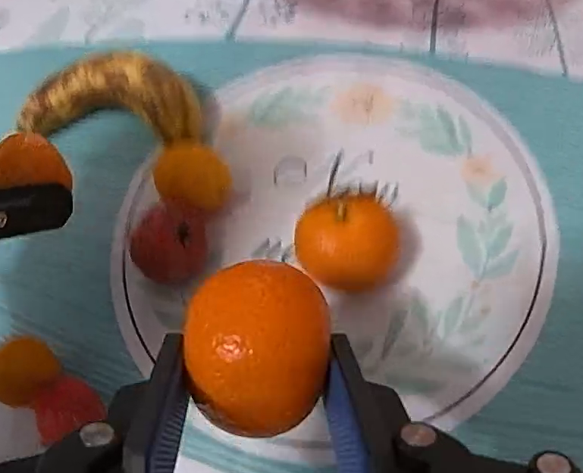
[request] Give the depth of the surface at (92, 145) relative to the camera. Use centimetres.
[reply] 25.4 centimetres
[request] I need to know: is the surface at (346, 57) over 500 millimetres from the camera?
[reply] Nope
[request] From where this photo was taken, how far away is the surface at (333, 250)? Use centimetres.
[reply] 16.3 centimetres
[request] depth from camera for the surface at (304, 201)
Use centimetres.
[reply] 21.0 centimetres
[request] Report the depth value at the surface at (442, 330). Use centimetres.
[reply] 17.1 centimetres
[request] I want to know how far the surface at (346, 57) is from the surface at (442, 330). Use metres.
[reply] 0.161 metres
